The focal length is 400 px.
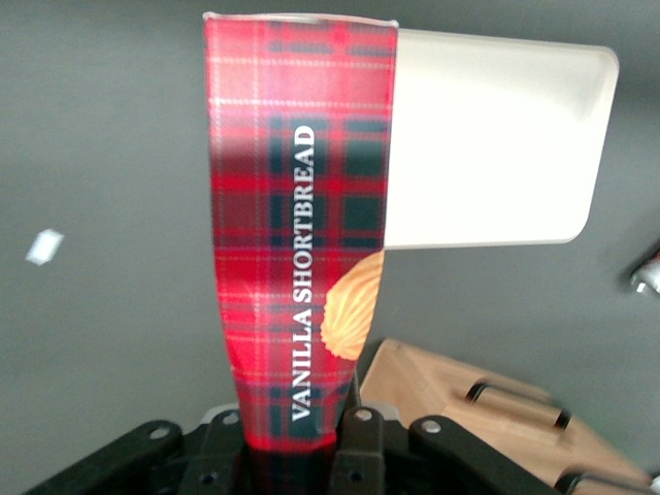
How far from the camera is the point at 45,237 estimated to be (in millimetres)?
454

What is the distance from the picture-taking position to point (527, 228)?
0.59 meters

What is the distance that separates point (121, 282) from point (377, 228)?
482 millimetres

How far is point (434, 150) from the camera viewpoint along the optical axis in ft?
1.72

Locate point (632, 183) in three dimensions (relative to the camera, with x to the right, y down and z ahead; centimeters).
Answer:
(46.3, -10.8, 61.4)

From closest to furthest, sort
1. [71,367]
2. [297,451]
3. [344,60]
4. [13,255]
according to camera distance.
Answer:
[344,60] → [297,451] → [13,255] → [71,367]

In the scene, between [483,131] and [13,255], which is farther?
[483,131]

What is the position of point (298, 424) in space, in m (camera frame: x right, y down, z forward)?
(-0.009, 0.042, 0.099)

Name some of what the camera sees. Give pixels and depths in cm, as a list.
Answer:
- white scrap (43, 248): 45.6 cm
- tray (495, 144): 54.1 cm

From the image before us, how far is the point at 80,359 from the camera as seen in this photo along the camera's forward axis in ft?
1.65

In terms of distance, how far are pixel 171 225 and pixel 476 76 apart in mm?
425

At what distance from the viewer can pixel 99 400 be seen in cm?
52.6

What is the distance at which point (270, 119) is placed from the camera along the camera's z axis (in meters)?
0.08

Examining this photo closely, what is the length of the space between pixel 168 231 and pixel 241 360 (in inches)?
16.90

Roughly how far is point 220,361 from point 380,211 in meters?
0.51

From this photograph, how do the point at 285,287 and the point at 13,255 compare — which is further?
the point at 13,255

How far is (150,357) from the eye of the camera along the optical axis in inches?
20.63

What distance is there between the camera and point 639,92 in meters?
0.57
